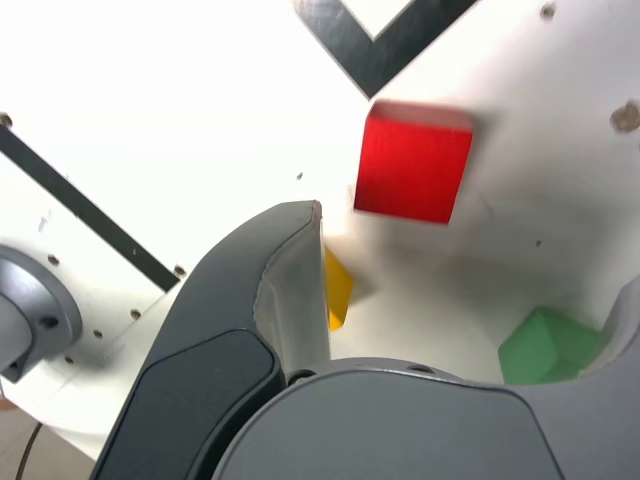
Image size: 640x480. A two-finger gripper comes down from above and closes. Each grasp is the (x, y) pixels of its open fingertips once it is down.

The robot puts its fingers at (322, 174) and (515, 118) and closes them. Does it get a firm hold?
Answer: Yes

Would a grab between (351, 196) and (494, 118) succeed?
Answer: Yes

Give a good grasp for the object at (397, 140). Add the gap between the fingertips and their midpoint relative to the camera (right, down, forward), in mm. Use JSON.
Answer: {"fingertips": [[342, 143], [480, 164]], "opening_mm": 63, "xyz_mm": [43, -40, 179]}

